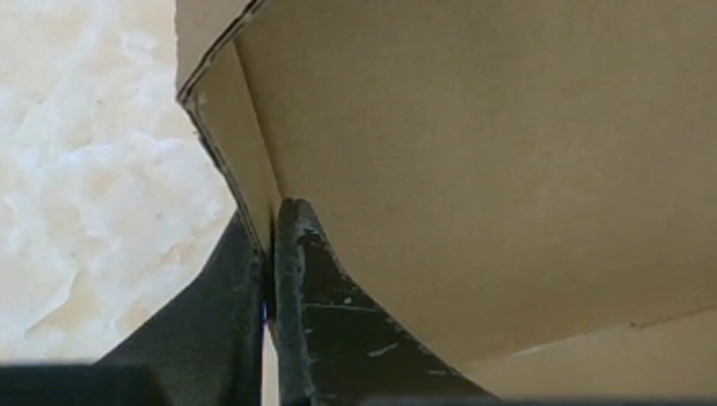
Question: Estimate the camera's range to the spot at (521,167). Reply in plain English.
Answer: Approximately 0.181 metres.

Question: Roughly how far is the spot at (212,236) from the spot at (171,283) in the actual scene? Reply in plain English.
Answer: They're about 0.021 metres apart.

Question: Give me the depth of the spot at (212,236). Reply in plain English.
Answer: About 0.303 metres.

